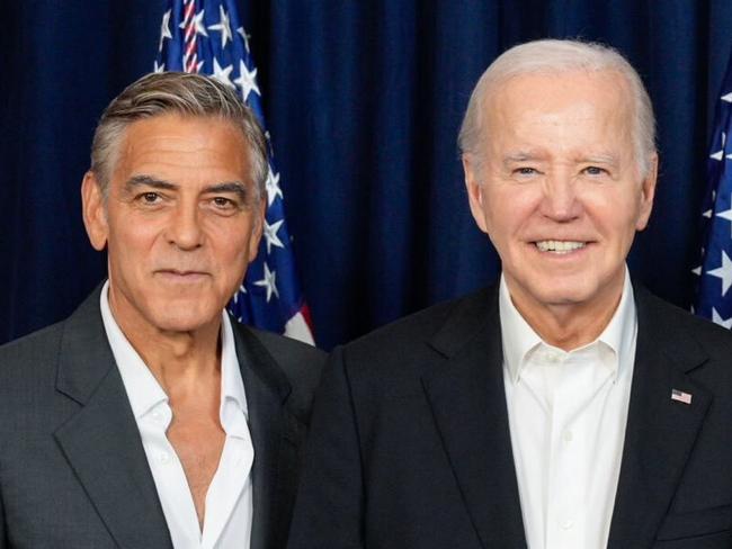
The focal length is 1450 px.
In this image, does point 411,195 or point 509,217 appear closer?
point 509,217

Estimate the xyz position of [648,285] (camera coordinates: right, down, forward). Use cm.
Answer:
(69, 3, 354)

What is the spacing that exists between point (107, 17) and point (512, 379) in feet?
6.19

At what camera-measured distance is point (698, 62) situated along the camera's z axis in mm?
3551

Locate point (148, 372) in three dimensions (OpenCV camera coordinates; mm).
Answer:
(-403, 182, 2688)

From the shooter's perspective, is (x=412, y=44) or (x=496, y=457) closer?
(x=496, y=457)

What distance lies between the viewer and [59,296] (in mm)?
3840

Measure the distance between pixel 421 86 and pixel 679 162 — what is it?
0.69 meters

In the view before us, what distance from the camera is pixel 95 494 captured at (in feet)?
8.32

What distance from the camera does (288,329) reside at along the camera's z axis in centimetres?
351

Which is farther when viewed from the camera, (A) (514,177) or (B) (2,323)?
(B) (2,323)

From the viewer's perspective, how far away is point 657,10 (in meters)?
3.53

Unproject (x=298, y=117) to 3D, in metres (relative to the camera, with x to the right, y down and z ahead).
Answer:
(-0.17, -0.41, 3.75)

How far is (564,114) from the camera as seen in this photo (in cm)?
235

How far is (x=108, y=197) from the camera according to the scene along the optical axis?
2740 mm

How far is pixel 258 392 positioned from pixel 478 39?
121cm

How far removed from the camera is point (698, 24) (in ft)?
11.6

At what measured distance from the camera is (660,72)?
3541mm

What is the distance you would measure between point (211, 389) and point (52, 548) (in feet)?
1.46

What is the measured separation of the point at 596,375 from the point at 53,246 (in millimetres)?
1848

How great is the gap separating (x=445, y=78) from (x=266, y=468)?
4.21 ft
